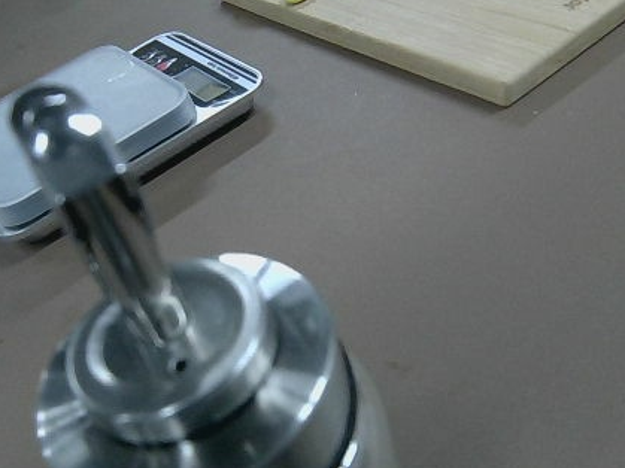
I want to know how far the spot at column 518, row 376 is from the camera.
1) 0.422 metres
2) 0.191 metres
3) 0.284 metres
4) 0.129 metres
3)
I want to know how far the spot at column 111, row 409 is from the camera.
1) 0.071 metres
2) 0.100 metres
2)
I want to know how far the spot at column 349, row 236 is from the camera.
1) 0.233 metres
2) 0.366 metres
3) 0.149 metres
2)
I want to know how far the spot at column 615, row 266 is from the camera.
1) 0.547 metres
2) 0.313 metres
2)
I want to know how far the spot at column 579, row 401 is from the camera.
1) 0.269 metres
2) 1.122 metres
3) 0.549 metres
1)
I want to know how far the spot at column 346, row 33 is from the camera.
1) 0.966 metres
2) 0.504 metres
2)
